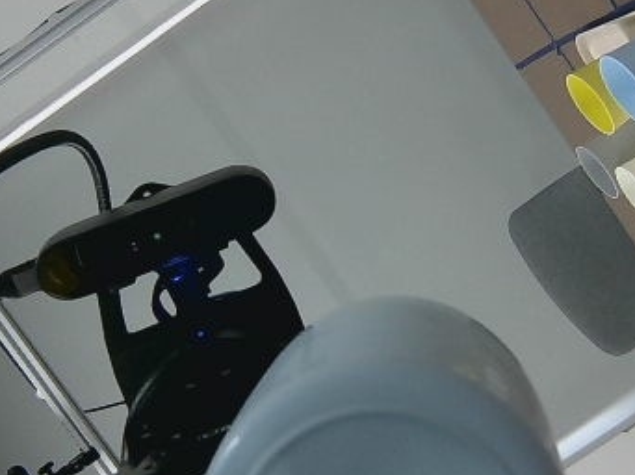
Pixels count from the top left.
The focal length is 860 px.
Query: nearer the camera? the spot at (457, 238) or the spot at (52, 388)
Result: The spot at (52, 388), it seems.
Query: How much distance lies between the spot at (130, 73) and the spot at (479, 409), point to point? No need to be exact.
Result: It's about 8ft.
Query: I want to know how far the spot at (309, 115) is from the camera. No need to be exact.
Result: Its depth is about 8ft.
